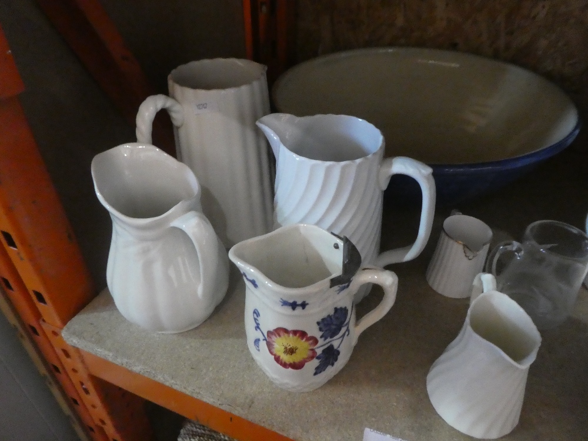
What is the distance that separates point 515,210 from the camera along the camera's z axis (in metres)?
0.68

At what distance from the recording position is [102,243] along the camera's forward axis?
677 millimetres

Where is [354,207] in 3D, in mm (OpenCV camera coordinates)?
(62, -13, 433)

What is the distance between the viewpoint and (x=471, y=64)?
29.4 inches

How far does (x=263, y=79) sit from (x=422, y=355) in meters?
0.37

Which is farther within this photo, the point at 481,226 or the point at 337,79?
the point at 337,79

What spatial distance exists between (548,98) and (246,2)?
0.47m

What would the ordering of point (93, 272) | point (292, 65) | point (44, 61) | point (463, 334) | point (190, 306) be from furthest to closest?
1. point (292, 65)
2. point (93, 272)
3. point (44, 61)
4. point (190, 306)
5. point (463, 334)

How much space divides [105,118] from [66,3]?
0.53 ft

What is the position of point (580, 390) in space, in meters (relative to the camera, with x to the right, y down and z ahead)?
(0.30, 0.18, 0.44)

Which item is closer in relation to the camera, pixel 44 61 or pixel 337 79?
pixel 44 61

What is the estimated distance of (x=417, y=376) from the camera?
17.9 inches

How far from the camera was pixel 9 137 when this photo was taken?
396 millimetres

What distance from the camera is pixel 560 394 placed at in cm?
44

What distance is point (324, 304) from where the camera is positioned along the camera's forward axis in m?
0.38

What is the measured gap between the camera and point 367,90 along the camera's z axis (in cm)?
78

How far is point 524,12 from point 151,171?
26.5 inches

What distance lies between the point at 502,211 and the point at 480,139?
13cm

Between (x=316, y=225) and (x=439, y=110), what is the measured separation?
1.54 feet

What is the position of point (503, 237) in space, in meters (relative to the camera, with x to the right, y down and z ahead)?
(0.31, 0.02, 0.63)

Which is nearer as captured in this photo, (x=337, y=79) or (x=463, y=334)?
(x=463, y=334)

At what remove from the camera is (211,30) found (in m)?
0.75

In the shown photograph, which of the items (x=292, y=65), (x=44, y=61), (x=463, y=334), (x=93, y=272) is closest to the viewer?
(x=463, y=334)
